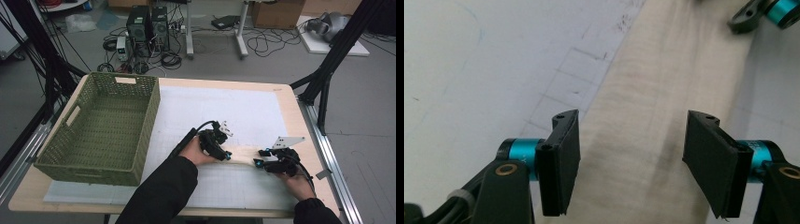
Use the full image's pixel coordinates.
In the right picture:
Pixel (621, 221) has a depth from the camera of 0.094 meters.
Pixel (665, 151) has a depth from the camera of 0.109 meters.
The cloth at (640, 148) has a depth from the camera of 0.110 meters.
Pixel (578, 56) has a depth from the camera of 0.158 meters.
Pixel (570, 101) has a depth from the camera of 0.145 meters.
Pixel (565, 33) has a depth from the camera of 0.165 meters.
